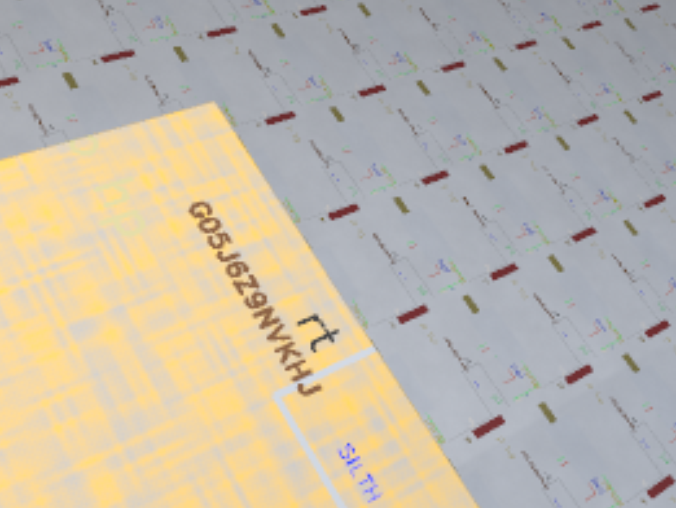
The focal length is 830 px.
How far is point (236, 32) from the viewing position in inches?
59.95

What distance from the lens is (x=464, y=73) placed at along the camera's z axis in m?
1.674

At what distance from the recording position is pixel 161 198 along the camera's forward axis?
324 mm

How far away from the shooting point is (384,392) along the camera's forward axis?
313mm

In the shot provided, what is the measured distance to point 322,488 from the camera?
0.930 feet
